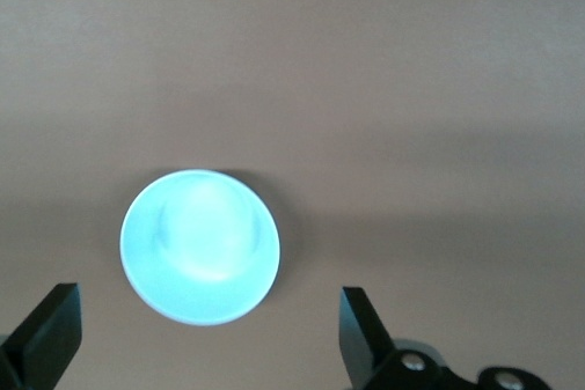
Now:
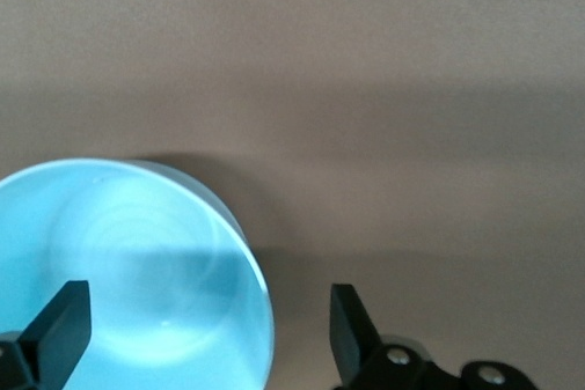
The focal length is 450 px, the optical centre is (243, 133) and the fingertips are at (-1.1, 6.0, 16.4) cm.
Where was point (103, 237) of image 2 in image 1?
[190, 212]
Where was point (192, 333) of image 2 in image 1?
[233, 264]
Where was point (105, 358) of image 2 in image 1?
[186, 278]
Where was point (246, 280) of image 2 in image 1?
[266, 234]
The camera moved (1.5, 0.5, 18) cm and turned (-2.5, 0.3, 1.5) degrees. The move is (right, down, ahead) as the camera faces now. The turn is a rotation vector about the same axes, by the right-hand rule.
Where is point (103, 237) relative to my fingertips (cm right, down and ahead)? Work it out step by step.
Same point in image 1: (190, 212)
Lens distortion: small
With the camera's turn undone = (190, 212) rotated by (2.5, -0.3, -1.5) degrees = (190, 193)
Shift in x = 190 - 103 = 87 px
Pixels from centre = 190 - 243 = -53 px
Depth = (focal length × move right - pixels from centre × move ahead) / shift = (450 × 1.5 - (-53) × 18) / 87 = (675 - (-954)) / 87 = 1629 / 87 = 18.7 cm
Right of the camera = (x - centre x) × depth / focal length = (103 - 243) × 18.7 / 450 = -5.8 cm
Down from the camera = (y - centre y) × depth / focal length = (237 - 133) × 18.7 / 450 = 4.3 cm
From the fingertips = (right, down, depth) - fingertips = (-5.8, 4.3, 18.7) - (-1.1, 6.0, 16.4) = (-4.7, -1.7, 2.3) cm
Between the fingers? no
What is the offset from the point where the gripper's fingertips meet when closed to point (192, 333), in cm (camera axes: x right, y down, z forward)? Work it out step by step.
Same point in image 1: (233, 264)
Lens distortion: small
With the camera's turn undone = (233, 264) rotated by (2.5, -0.3, -1.5) degrees = (234, 243)
Shift in y = 243 - 333 = -90 px
Pixels from centre = 243 - 133 = 110 px
Depth = (focal length × move down - pixels from centre × move ahead) / shift = (450 × 0.5 - 110 × 18) / (-90) = (225 - 1980) / (-90) = -1755 / (-90) = 19.5 cm
Right of the camera = (x - centre x) × depth / focal length = (192 - 243) × 19.5 / 450 = -2.2 cm
Down from the camera = (y - centre y) × depth / focal length = (333 - 133) × 19.5 / 450 = 8.7 cm
From the fingertips = (right, down, depth) - fingertips = (-2.2, 8.7, 19.5) - (-1.1, 6.0, 16.4) = (-1.1, 2.7, 3.1) cm
Between the fingers? no
